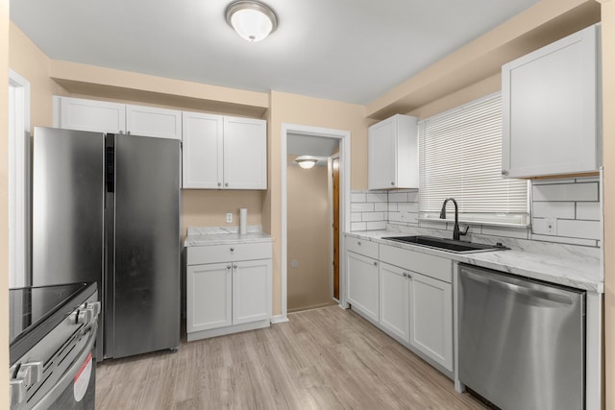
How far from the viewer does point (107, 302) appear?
6.96 ft

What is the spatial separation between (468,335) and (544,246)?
0.81 meters

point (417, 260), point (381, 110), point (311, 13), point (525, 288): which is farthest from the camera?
point (381, 110)

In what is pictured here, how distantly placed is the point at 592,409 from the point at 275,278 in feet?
7.79

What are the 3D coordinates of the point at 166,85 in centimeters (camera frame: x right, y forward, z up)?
(-135, 265, 115)

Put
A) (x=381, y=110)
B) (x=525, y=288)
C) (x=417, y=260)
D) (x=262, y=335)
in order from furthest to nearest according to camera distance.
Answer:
(x=381, y=110) → (x=262, y=335) → (x=417, y=260) → (x=525, y=288)

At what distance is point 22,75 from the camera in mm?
1953

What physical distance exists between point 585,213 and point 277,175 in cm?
244

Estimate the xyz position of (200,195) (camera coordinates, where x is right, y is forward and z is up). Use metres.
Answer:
(-1.20, 3.09, 0.11)

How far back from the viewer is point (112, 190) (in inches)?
84.0

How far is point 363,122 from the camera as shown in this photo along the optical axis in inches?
135

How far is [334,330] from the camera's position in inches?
107

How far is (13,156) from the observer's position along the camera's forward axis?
1.95 metres

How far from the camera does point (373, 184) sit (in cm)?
328

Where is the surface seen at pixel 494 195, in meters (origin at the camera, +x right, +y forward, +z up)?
(1.53, 2.26, 0.08)

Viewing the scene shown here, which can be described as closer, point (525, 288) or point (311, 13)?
point (525, 288)

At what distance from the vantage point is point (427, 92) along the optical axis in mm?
2645

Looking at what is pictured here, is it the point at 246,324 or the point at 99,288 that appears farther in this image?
the point at 246,324

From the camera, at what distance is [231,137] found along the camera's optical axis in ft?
9.46

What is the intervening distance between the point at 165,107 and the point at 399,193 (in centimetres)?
279

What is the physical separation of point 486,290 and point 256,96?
2704 mm

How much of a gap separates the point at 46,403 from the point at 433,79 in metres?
2.95

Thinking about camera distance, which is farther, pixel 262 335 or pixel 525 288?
pixel 262 335
